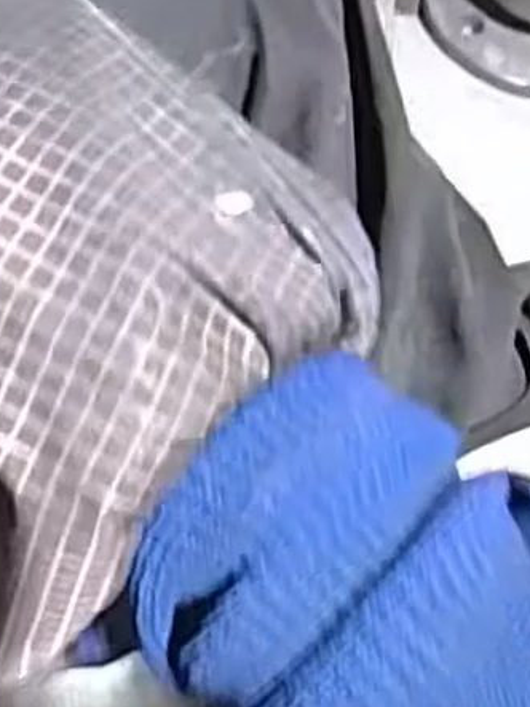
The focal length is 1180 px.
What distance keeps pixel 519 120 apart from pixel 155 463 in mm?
641

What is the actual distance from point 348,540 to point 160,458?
2.9 cm

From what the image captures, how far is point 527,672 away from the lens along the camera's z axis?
0.479 ft

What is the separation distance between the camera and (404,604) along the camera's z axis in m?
0.150

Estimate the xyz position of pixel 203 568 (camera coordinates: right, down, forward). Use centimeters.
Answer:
(-0.8, 2.8, 15.6)

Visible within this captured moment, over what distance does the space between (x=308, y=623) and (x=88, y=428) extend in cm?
3.8

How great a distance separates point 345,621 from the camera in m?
0.151

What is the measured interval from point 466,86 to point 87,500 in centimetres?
64.1

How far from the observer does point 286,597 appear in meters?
0.154

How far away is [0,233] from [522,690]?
0.085 m

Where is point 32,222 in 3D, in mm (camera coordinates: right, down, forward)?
(-30, -17, 150)

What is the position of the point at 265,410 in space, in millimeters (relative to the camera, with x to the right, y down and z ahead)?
(0, 8, 163)

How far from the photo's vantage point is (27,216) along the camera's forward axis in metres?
0.150

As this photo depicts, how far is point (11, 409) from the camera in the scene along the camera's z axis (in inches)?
5.78

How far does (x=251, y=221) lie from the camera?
0.168 metres

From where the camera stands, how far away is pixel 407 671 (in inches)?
5.80

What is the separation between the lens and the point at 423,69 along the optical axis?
723 millimetres
